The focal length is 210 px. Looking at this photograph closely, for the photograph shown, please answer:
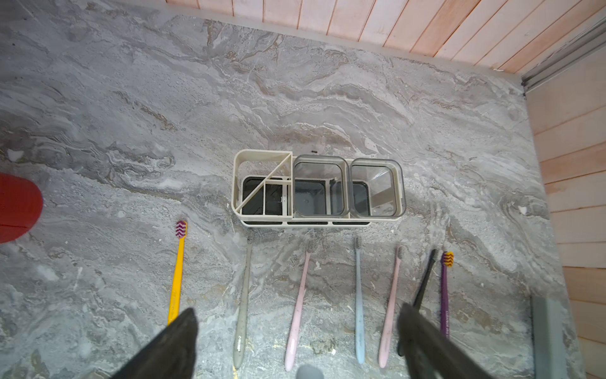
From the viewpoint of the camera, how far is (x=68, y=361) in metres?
0.280

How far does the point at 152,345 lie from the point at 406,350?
3.75 inches

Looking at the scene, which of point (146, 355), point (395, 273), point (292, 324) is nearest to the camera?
point (146, 355)

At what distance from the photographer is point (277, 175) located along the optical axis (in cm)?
28.4

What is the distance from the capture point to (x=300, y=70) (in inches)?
17.11

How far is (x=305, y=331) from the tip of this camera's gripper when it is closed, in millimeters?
282

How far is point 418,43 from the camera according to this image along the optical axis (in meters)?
0.488

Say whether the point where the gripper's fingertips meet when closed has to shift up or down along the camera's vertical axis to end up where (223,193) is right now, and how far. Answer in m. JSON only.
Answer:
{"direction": "up", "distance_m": 0.050}

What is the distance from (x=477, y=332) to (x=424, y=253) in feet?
0.506

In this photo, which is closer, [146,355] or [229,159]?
[146,355]

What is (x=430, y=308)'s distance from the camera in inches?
14.63

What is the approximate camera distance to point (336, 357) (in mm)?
331

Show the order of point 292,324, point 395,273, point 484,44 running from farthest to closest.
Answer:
point 484,44 > point 395,273 > point 292,324

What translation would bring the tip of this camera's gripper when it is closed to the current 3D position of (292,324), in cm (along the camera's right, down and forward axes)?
(-0.7, 13.8, 23.2)

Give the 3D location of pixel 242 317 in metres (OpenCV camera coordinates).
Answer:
(-0.083, 0.174, 0.319)

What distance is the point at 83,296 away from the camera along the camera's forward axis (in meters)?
0.298

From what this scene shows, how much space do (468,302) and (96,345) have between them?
595 mm

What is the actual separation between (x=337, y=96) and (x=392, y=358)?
452 millimetres

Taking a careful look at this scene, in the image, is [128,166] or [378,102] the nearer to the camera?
[128,166]

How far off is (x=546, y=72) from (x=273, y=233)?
73.8 cm

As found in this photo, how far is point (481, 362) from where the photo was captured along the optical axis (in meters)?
0.365

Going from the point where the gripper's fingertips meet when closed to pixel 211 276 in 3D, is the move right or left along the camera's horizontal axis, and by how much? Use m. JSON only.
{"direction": "left", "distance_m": 0.133}

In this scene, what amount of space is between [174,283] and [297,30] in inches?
20.04

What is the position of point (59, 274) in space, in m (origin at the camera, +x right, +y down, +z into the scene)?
(-0.337, 0.107, 0.300)

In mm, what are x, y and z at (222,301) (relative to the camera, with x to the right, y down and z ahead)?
(-114, 154, 324)

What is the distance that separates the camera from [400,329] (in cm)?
9.2

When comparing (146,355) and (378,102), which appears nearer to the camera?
(146,355)
